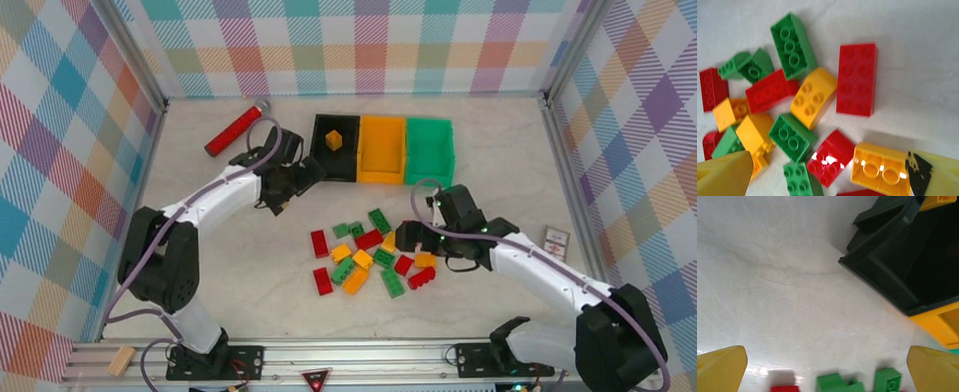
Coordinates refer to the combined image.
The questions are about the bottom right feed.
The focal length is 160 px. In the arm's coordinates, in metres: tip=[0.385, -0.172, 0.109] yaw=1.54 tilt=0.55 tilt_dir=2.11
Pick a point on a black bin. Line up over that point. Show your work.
Black bin: at (910, 269)
Going straight down, the gripper lands at: (788, 315)
Gap right in the picture ≈ 0.171 m
Gap up in the picture ≈ 0.045 m
Picture right, in the arm's axes = (cos(yaw), sin(yaw)) = (cos(1.54), sin(1.54)) = (0.031, 1.000)
Picture up, in the arm's axes = (-sin(yaw), cos(yaw)) = (-1.000, 0.031)
Move = gap right * picture right + gap up * picture up = 0.171 * (0.031, 1.000) + 0.045 * (-1.000, 0.031) = (-0.040, 0.172) m
Target = tip + move = (0.385, -0.172) + (-0.040, 0.172) = (0.345, 0.000) m
Distance to move = sqrt((-0.040)^2 + 0.172^2) = 0.177 m
Already lined up (within 0.02 m)? 0.177 >= 0.02, so no
